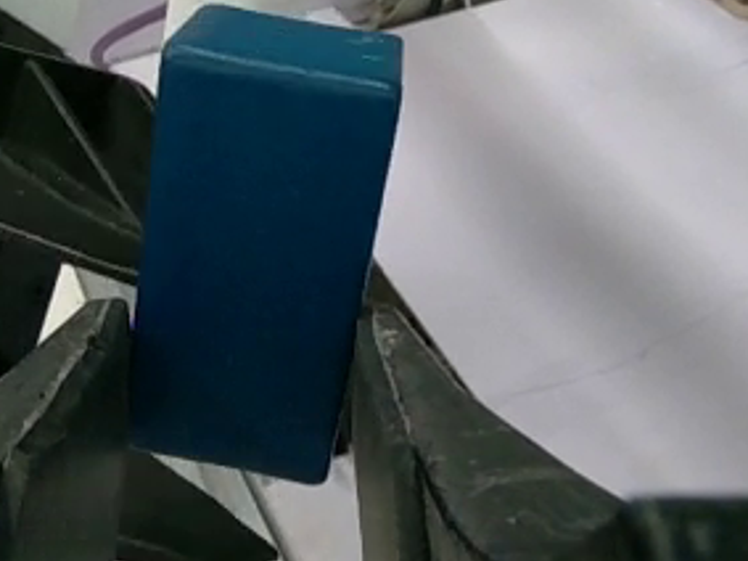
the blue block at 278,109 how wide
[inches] about 1.1 inches
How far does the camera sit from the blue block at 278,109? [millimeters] about 128 millimeters
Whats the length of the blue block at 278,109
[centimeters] about 6.1 centimeters
